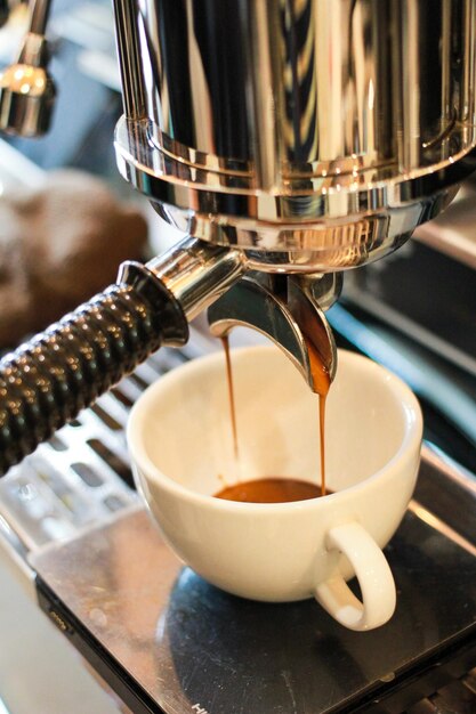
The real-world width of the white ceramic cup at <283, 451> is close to 4 inches.
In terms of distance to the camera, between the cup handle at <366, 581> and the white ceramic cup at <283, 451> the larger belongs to the white ceramic cup.
